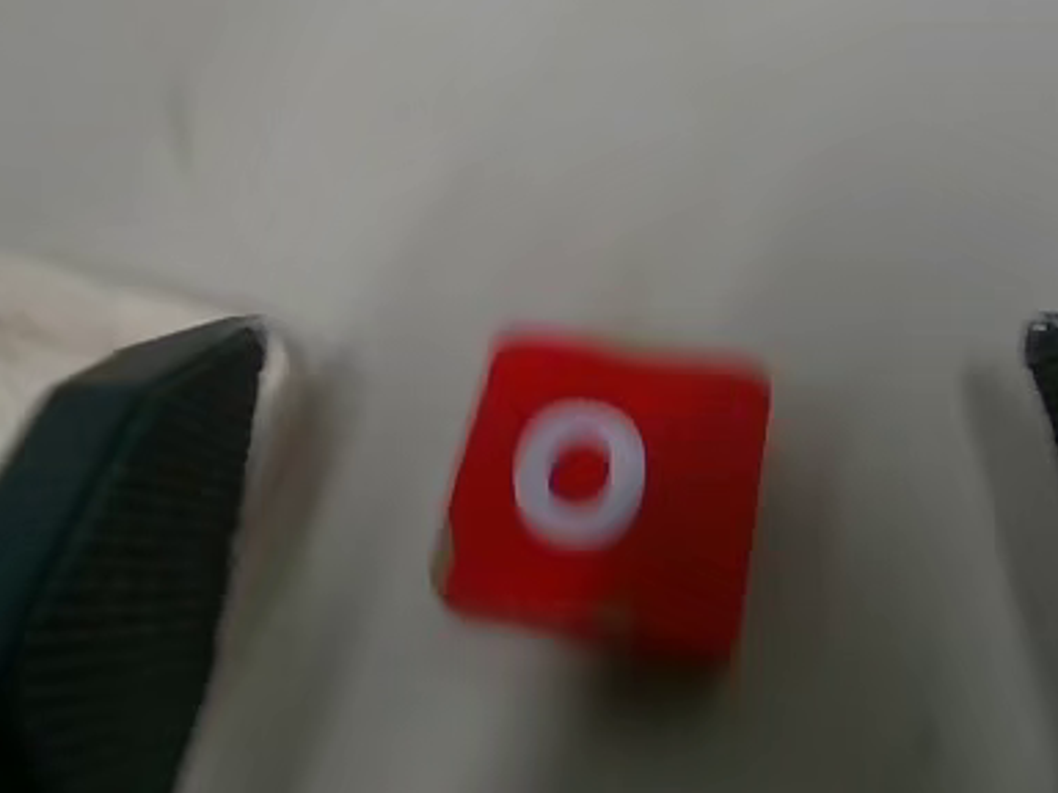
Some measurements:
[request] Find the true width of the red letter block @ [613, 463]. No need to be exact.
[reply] My estimate is 3cm.
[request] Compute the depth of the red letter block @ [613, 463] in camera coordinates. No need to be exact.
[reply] The depth is 11cm.
